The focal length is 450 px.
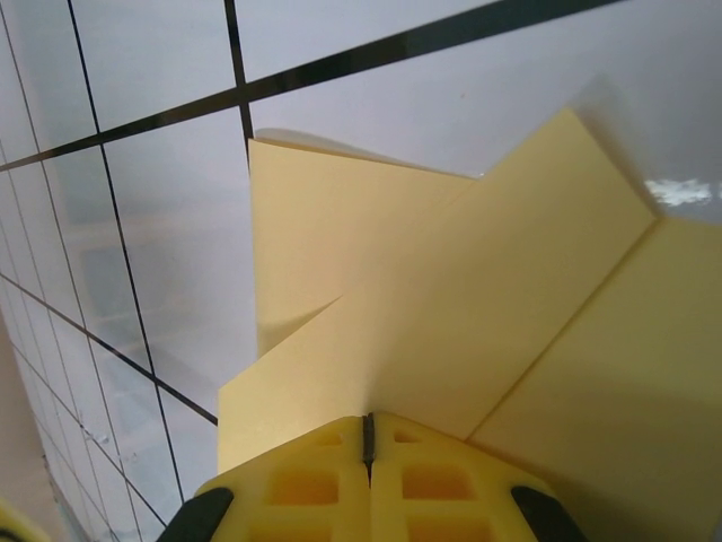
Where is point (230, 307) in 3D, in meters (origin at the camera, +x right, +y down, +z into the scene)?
(-0.037, 0.009, 0.127)

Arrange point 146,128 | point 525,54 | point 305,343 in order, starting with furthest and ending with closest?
point 146,128 > point 305,343 > point 525,54

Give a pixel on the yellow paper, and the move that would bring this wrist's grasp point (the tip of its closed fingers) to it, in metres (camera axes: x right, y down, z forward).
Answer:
(429, 283), offset (0.010, -0.033, -0.017)

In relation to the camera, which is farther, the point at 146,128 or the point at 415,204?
the point at 146,128

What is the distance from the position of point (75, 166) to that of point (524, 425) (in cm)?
21.1

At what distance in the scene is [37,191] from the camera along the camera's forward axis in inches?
10.16

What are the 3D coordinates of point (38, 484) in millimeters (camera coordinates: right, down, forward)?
(-470, 305, 644)

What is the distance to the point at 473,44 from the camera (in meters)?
0.060

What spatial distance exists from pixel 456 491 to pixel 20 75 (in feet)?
0.899

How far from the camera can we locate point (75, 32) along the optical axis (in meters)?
0.158

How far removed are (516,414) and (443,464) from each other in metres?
0.014

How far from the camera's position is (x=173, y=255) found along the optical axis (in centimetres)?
14.6

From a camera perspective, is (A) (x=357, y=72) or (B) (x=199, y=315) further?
(B) (x=199, y=315)

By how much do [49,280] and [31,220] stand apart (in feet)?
0.134

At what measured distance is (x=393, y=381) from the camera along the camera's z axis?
87mm

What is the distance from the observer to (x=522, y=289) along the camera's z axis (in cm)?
6.4

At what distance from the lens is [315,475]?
0.232ft

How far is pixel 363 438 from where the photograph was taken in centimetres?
7.8
